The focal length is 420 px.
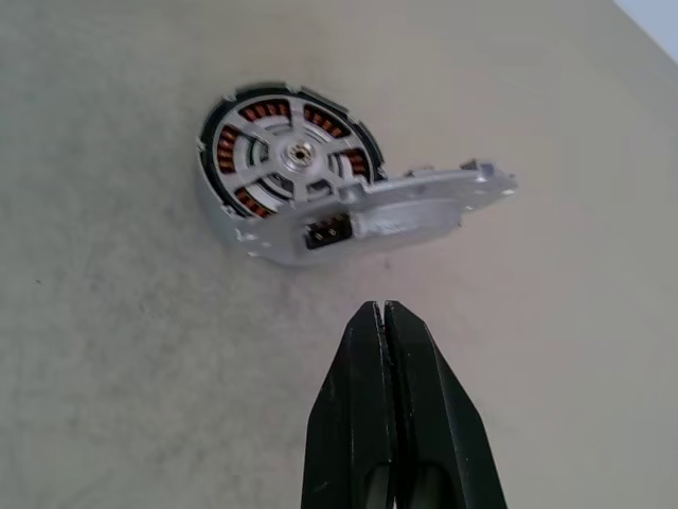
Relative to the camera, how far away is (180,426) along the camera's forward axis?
0.134m

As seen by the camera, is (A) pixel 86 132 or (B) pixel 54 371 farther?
(A) pixel 86 132

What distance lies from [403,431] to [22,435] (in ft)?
0.382

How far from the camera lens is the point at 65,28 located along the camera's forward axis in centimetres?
18.3

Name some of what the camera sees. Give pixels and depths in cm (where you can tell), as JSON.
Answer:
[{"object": "lid", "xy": [403, 211]}, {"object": "spoked rotor", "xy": [295, 154], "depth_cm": 17.5}]

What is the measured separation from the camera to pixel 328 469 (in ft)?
0.197

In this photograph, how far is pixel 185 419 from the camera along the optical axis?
13.6 centimetres

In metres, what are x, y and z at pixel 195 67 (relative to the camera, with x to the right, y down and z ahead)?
(-0.068, -0.090, 0.205)

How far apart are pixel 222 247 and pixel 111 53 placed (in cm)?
10.5

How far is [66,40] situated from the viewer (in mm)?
181

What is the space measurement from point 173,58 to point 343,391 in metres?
0.192

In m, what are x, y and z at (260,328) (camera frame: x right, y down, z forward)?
(-0.028, 0.029, 0.161)

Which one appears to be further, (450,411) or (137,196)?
(137,196)

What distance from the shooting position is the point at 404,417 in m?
0.067

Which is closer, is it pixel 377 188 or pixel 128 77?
pixel 377 188

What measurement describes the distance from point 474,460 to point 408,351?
0.071 ft

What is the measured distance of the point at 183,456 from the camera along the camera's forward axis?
0.430ft

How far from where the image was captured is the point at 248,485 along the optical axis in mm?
135
